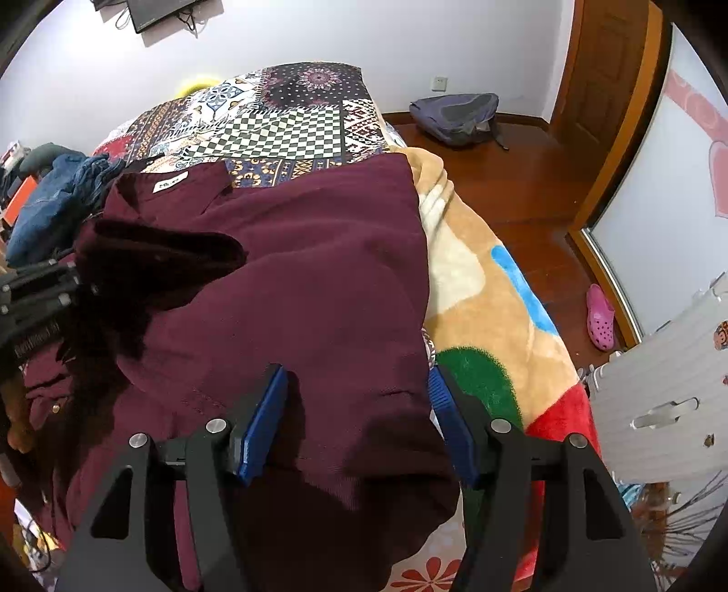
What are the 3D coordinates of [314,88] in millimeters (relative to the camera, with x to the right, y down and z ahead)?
(-90, -471, 489)

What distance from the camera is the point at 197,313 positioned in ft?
0.45

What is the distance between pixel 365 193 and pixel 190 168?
0.29 meters

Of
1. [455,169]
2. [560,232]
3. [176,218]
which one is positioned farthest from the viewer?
[455,169]

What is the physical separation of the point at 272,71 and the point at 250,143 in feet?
0.98

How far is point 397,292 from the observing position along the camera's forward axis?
13.2cm

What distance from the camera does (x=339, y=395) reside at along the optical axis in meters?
0.11

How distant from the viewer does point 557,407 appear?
0.13 meters

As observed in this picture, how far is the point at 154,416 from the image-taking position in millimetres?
111

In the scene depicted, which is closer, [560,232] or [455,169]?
[560,232]

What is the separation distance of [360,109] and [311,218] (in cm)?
42.1

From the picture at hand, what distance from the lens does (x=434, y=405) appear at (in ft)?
0.33

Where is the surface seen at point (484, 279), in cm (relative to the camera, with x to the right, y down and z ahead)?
(10.0, -1.6, 20.1)

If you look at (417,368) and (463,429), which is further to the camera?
(417,368)

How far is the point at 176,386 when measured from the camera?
11.8 centimetres

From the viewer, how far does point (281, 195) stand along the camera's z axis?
0.22m

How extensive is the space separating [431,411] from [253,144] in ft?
1.59

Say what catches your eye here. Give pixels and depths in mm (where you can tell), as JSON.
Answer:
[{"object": "patchwork quilt", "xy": [282, 123], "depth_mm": 437}, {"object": "cartoon blanket", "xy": [482, 291], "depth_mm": 191}, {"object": "white cabinet", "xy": [673, 391]}, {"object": "pink shoe", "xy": [600, 316]}, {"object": "backpack", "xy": [455, 116], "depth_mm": 1037}]
